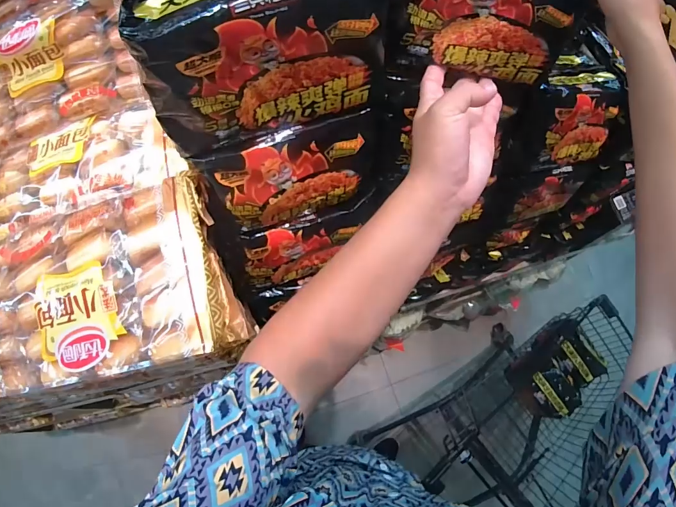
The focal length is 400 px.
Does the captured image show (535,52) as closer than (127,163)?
Yes

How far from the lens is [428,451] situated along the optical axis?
1448 mm

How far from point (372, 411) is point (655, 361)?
4.311 feet

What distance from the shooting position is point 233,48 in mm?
251

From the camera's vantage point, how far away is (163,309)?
35.9 centimetres

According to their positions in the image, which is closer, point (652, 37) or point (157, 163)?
point (652, 37)

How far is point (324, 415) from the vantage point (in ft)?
4.532

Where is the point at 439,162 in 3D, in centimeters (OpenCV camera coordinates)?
(7.6, -7.0, 28.8)

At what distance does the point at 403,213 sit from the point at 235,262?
0.928 ft

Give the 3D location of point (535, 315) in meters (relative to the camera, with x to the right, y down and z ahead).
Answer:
(0.959, 0.296, 1.728)

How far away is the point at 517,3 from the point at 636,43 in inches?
4.41

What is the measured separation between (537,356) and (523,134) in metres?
0.759

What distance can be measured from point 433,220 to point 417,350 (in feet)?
4.462

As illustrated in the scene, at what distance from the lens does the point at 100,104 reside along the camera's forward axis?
425 mm

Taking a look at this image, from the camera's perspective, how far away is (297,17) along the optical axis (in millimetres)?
244

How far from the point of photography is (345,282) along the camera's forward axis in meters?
0.322

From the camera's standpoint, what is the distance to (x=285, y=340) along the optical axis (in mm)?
332

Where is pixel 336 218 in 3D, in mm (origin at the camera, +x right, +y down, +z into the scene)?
(-2, -42, 473)

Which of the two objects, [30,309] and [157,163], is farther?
[157,163]

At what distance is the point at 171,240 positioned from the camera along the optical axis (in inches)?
14.61

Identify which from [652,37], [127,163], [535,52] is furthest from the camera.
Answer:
[127,163]

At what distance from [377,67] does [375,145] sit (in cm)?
11.0

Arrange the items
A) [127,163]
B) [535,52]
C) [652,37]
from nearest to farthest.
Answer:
1. [652,37]
2. [535,52]
3. [127,163]
